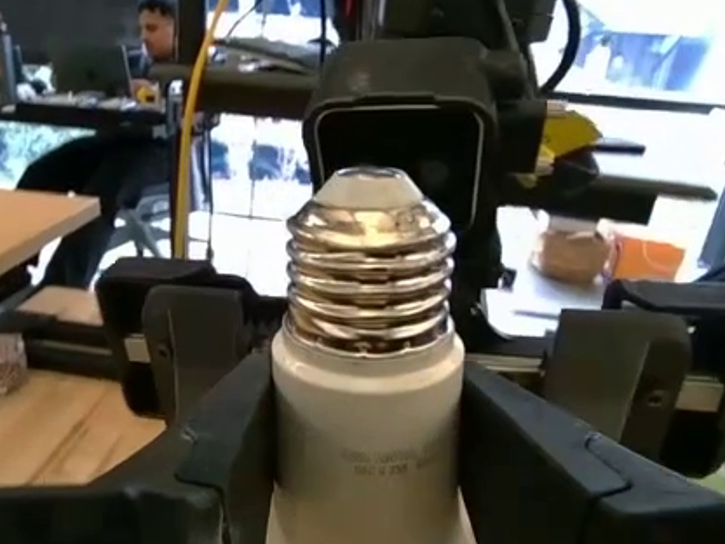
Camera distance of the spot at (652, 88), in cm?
296.8 cm
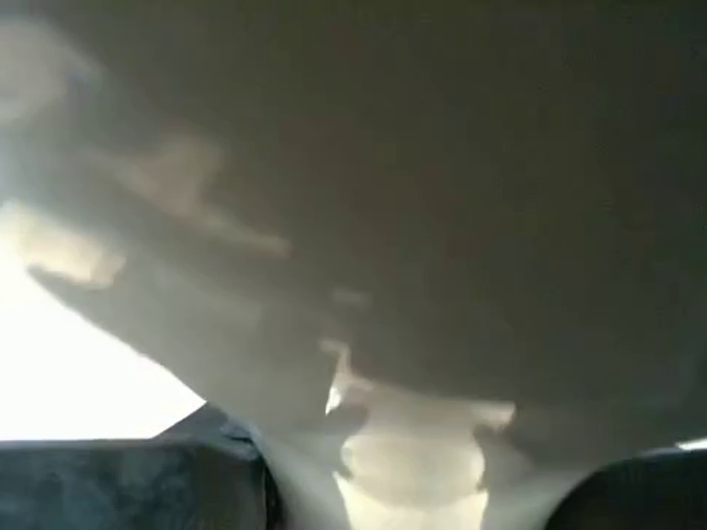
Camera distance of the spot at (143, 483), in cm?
3.5 cm
